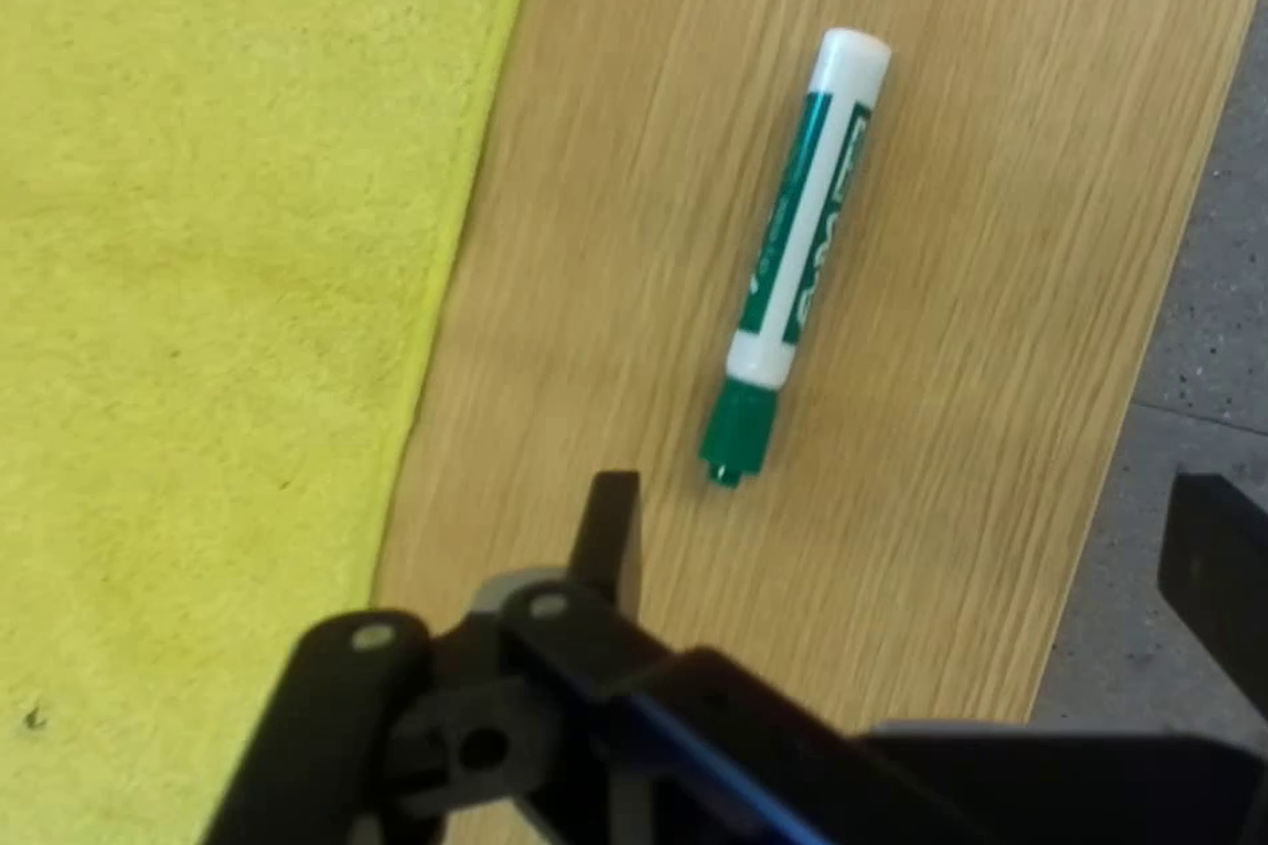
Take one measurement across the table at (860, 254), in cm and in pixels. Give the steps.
Physical size ≈ 19.2 cm
Edges: (484, 157), (1150, 329)
Apparent size = √((1150 - 484)² + (329 - 157)²) = 688 px
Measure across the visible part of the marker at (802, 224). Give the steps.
Physical size ≈ 12.5 cm
Edges: (723, 486), (861, 32)
Apparent size = √((861 - 723)² + (486 - 32)²) = 475 px
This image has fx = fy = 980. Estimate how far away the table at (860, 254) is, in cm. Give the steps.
Distance = focal length · physical size / apparent size = 980 · 19.2 / 688 = 27.3 cm
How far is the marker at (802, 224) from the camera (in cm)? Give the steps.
Distance = focal length · physical size / apparent size = 980 · 12.5 / 475 = 25.8 cm
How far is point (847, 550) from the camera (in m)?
0.28
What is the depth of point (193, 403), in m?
0.26
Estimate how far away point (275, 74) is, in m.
0.25
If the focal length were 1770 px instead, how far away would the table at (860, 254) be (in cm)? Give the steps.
Distance = focal length · physical size / apparent size = 1770 · 19.2 / 688 = 49.4 cm
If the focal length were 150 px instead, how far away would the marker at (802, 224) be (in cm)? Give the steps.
Distance = focal length · physical size / apparent size = 150 · 12.5 / 475 = 3.9 cm
